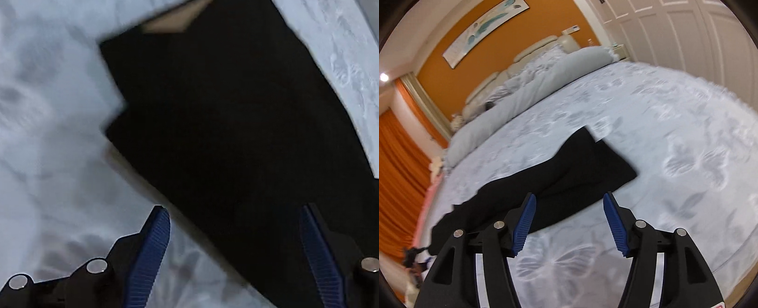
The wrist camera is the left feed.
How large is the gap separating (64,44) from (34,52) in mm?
19

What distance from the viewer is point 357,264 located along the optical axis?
71 mm

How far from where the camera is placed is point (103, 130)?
0.496 feet

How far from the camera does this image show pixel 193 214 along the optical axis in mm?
176

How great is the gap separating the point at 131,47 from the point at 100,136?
0.057 meters

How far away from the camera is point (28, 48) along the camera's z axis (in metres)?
0.129

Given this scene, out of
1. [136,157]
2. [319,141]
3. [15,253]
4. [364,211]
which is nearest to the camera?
[15,253]

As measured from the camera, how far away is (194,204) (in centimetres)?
17.6

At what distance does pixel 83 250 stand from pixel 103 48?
0.368 ft

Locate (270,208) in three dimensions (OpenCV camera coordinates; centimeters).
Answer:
(5.8, 4.0, 20.0)

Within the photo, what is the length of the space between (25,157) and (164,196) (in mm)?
81

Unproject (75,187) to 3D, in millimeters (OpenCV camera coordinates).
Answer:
(-58, 17, 136)

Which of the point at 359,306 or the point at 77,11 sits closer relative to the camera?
the point at 359,306

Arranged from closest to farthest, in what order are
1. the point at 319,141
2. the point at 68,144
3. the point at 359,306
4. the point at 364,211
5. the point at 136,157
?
the point at 359,306, the point at 68,144, the point at 136,157, the point at 319,141, the point at 364,211

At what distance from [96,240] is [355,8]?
854mm

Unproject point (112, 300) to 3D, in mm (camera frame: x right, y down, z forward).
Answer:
(-22, 40, 70)

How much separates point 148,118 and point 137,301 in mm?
109

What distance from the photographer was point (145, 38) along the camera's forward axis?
16.6 centimetres

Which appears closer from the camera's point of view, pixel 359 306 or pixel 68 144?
pixel 359 306

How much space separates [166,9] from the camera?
0.630 ft

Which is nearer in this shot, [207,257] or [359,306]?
[359,306]

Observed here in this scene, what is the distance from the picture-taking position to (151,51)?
6.55 inches

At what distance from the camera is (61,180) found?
13.2 cm
